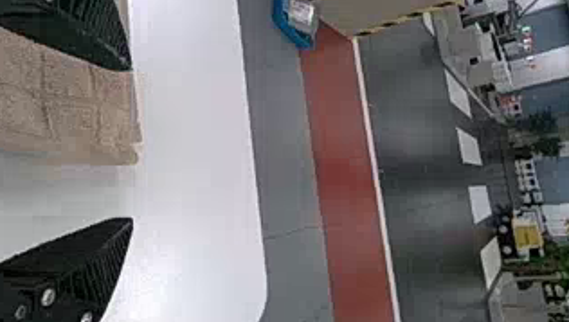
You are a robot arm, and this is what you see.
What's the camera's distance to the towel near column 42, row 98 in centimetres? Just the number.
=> 23
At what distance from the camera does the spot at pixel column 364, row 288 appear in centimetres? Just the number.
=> 242
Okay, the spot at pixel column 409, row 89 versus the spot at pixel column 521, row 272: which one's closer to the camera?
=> spot at pixel column 409, row 89
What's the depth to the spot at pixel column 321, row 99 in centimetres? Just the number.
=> 237
